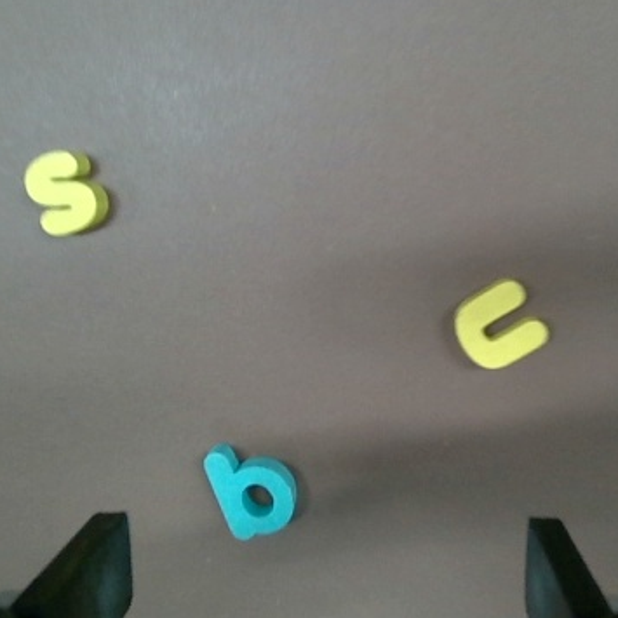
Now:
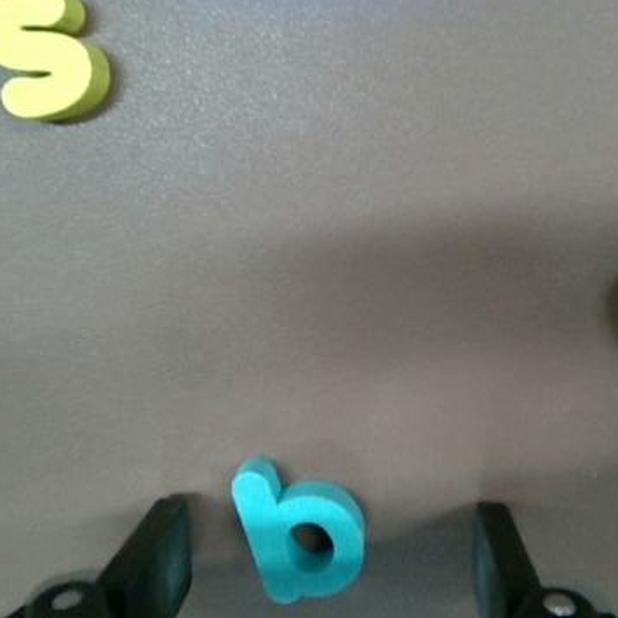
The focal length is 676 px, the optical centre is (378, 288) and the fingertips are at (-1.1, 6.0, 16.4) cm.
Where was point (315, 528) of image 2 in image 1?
[261, 488]
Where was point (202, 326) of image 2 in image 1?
[178, 359]
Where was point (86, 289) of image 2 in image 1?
[99, 339]
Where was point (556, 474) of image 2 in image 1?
[421, 444]
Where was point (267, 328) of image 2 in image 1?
[221, 357]
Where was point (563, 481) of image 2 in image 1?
[426, 448]
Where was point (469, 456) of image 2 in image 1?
[363, 435]
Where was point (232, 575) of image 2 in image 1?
[210, 523]
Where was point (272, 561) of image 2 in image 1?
[234, 512]
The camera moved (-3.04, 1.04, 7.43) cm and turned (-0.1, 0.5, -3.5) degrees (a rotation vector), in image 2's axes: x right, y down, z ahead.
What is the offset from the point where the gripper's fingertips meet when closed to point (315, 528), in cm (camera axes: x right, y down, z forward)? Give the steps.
In image 1: (261, 488)
Lens distortion: small
With the camera's turn undone = (261, 488) rotated by (0.1, -0.5, 3.5) degrees = (243, 479)
Parallax in x = 243 - 315 = -72 px
Pixels from centre = 243 - 378 = -135 px
Depth = (focal length × move right - pixels from centre × move ahead) / parallax = (676 × (-3.04) - (-135) × 7.43) / (-72) = (-2055.04 - (-1003.05)) / (-72) = -1051.99 / (-72) = 14.6 cm
Right of the camera = (x - centre x) × depth / focal length = (315 - 378) × 14.6 / 676 = -1.4 cm
Down from the camera = (y - centre y) × depth / focal length = (528 - 288) × 14.6 / 676 = 5.2 cm
Offset = (right, down, depth) - fingertips = (-1.4, 5.2, 14.6) - (-1.1, 6.0, 16.4) = (-0.3, -0.8, -1.8) cm
Between the fingers? yes
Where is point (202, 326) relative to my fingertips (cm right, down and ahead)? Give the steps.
In image 1: (178, 359)
Lens distortion: small
With the camera's turn undone = (178, 359) rotated by (0.1, -0.5, 3.5) degrees = (168, 345)
Parallax in x = 168 - 202 = -34 px
Pixels from centre = 168 - 378 = -210 px
Depth = (focal length × move right - pixels from centre × move ahead) / parallax = (676 × (-3.04) - (-210) × 7.43) / (-34) = (-2055.04 - (-1560.3)) / (-34) = -494.74 / (-34) = 14.6 cm
Right of the camera = (x - centre x) × depth / focal length = (202 - 378) × 14.6 / 676 = -3.8 cm
Down from the camera = (y - centre y) × depth / focal length = (326 - 288) × 14.6 / 676 = 0.8 cm
Offset = (right, down, depth) - fingertips = (-3.8, 0.8, 14.6) - (-1.1, 6.0, 16.4) = (-2.7, -5.2, -1.8) cm
Between the fingers? no
